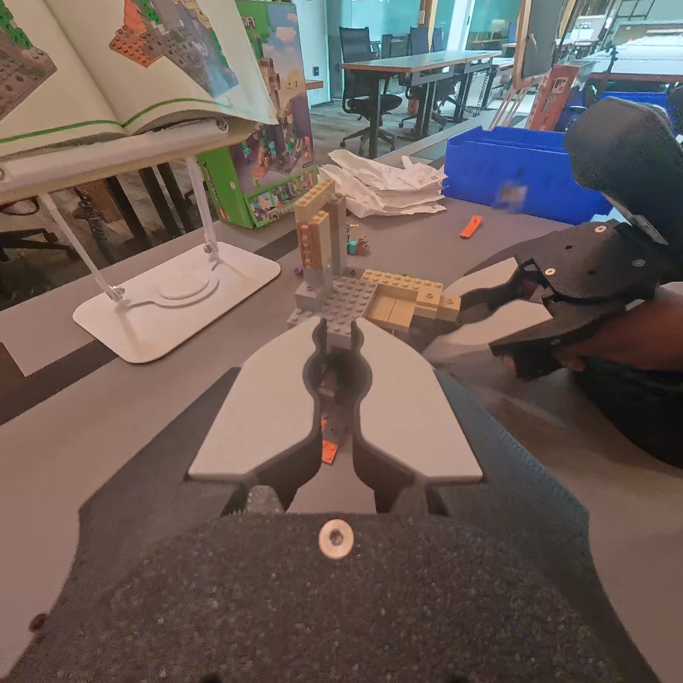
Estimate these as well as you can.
Weighing the spot at (418, 182) against the spot at (174, 7) for camera distance, the nearer is the spot at (174, 7).
Weighing the spot at (51, 64) against the spot at (122, 205) for camera distance, the nearer is the spot at (51, 64).
Weighing the spot at (351, 620) against the spot at (657, 639) for camera distance, the nearer is the spot at (351, 620).
The spot at (619, 469) has a depth from the camera of 22.1 centimeters.
Going straight from the spot at (351, 620) to the spot at (418, 182) covers 63.5 centimeters.
In the real scene, the spot at (51, 64) and the spot at (174, 7) are separated by 12.3 centimeters, point to point.
The actual distance between the spot at (619, 469) and the spot at (122, 205) is close to 212.2 centimeters.
